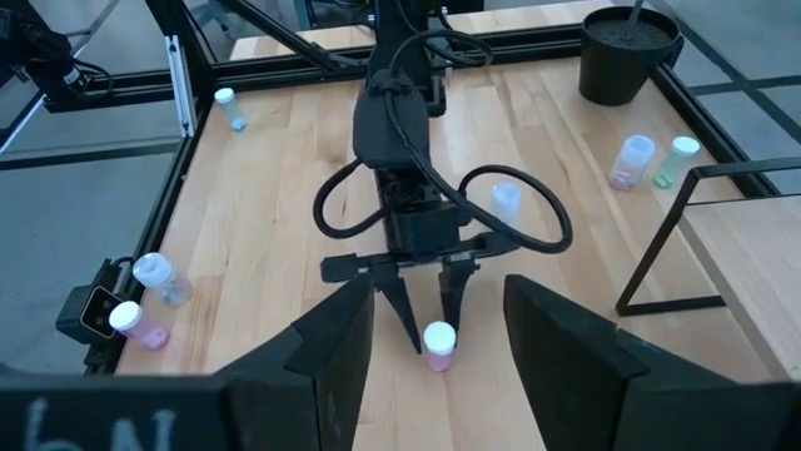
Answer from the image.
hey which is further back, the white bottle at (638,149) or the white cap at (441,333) The white bottle
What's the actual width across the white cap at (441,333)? Approximately 1.0 inches
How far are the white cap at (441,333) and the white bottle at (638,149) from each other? Approximately 12.5 inches
